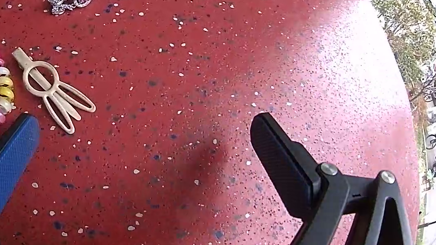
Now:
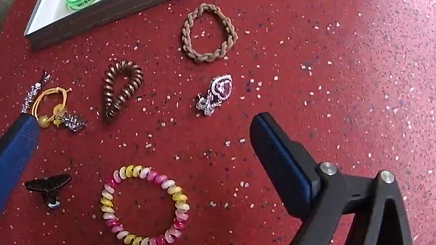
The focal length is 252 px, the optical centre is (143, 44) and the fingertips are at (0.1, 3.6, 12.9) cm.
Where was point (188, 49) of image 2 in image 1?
out of view
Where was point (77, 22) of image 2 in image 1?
out of view
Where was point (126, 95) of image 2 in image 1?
out of view
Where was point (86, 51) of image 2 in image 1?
out of view
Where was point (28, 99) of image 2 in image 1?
out of view
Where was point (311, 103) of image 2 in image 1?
[167, 54]
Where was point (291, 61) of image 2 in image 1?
[165, 8]
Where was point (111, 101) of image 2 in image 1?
out of view
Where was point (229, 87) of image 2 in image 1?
out of view
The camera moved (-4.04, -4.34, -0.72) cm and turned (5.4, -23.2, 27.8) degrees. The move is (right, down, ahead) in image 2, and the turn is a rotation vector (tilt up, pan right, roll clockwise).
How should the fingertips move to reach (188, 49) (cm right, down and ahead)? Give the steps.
Match in image 1: out of view, so can't triangulate
Depth by eye ≈ 21.2 cm
Right of the camera = (x - centre x) × depth / focal length = (188 - 143) × 21.2 / 252 = 3.8 cm
Down from the camera = (y - centre y) × depth / focal length = (49 - 44) × 21.2 / 252 = 0.4 cm
From the fingertips = (right, down, depth) - fingertips = (3.8, 0.4, 21.2) - (0.1, 3.6, 12.9) = (3.7, -3.2, 8.3) cm
Is that point where the fingertips would close? no
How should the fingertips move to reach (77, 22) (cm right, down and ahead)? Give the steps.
Match in image 1: out of view, so can't triangulate
Depth by eye ≈ 29.8 cm
Right of the camera ≈ -8.0 cm
Down from the camera ≈ -2.6 cm
From the fingertips = (right, down, depth) - fingertips = (-8.0, -2.6, 29.8) - (0.1, 3.6, 12.9) = (-8.1, -6.2, 16.9) cm
Is that point where the fingertips would close? no
